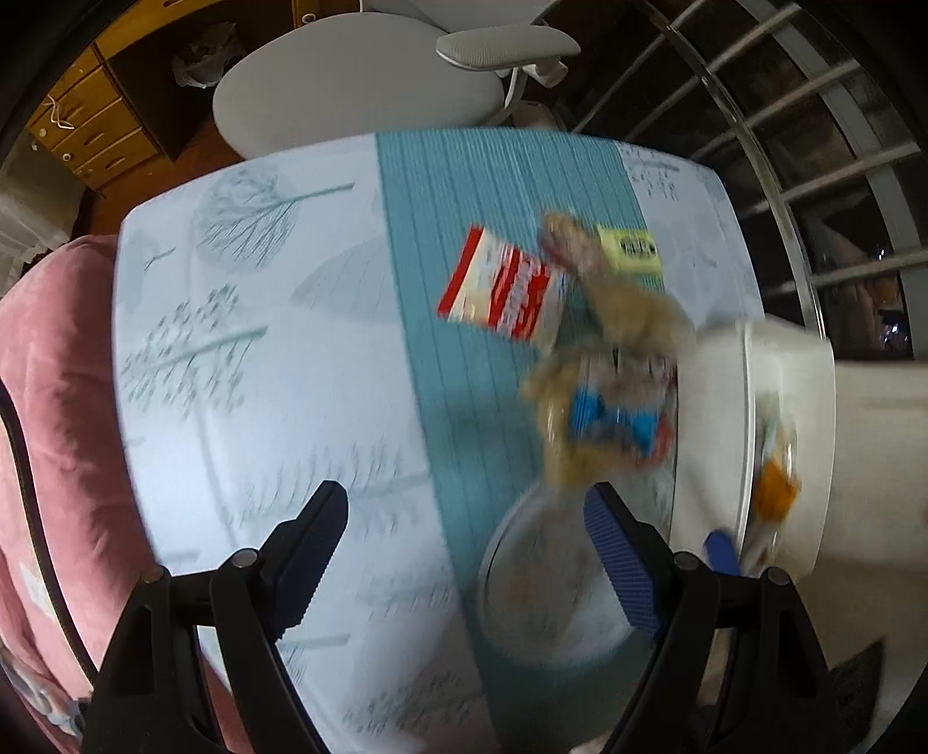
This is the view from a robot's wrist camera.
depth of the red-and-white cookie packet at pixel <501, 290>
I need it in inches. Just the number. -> 9.5
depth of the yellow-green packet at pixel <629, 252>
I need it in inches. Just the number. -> 10.1
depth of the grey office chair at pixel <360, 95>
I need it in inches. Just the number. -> 15.9
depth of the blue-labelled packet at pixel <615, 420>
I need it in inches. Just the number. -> 8.8
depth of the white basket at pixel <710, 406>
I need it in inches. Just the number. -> 9.7
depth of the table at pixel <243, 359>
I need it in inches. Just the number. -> 8.1
